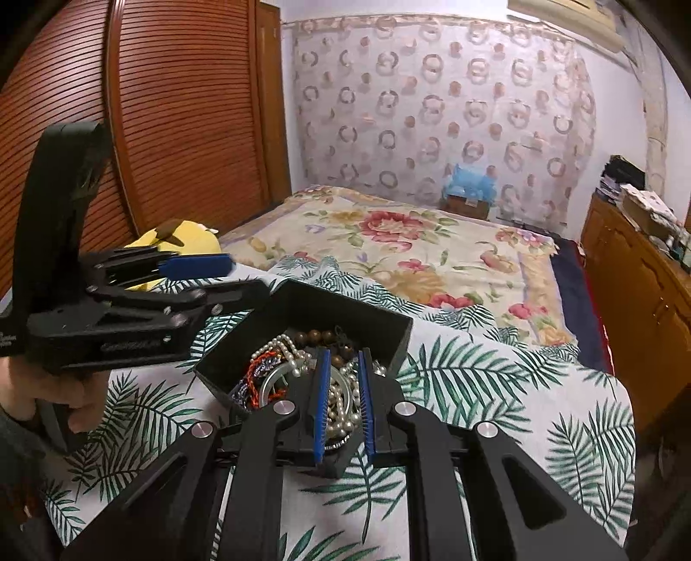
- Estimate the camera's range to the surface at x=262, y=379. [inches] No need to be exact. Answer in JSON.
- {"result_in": 8}
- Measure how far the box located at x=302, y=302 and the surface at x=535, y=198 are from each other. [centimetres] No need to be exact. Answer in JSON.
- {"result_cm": 195}
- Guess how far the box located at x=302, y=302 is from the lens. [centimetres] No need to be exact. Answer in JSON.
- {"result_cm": 25}
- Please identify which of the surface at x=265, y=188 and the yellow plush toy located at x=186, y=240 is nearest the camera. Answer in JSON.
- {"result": "yellow plush toy located at x=186, y=240"}
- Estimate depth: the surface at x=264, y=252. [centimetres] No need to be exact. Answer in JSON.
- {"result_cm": 90}
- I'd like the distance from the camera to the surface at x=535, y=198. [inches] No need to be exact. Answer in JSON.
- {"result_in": 57}
